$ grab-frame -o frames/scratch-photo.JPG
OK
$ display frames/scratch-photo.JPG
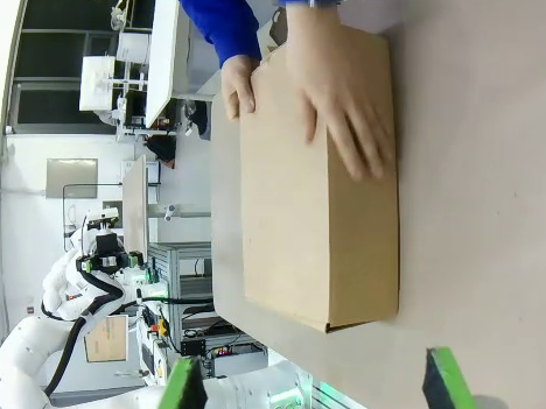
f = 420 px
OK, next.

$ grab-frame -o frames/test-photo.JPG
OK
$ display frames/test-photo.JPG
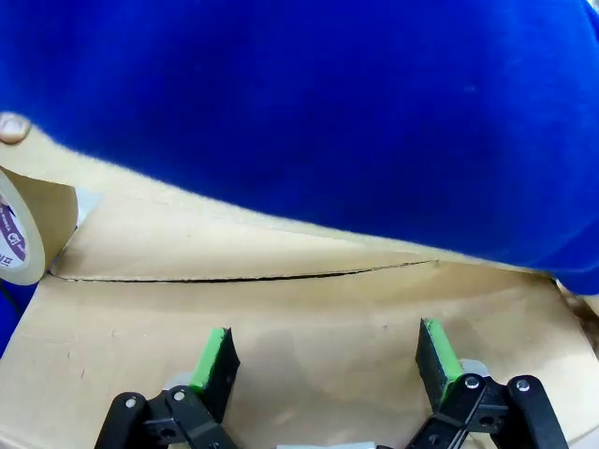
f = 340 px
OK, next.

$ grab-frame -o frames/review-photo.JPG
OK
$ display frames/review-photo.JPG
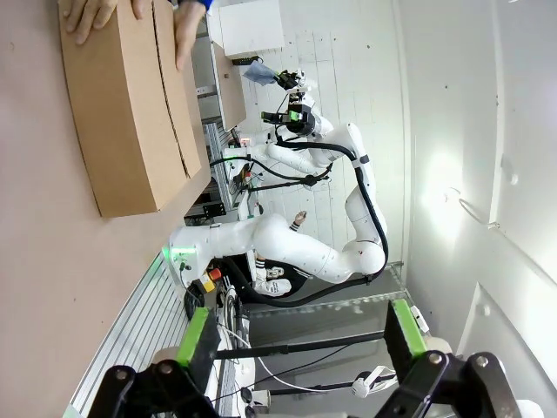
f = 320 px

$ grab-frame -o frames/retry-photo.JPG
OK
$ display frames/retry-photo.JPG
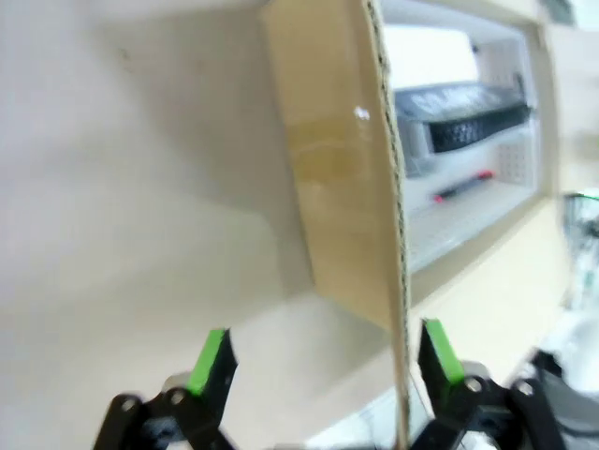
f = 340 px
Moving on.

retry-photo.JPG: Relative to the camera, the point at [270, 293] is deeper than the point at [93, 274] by 0.08 m.
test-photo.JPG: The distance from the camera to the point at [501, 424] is 0.10 m.
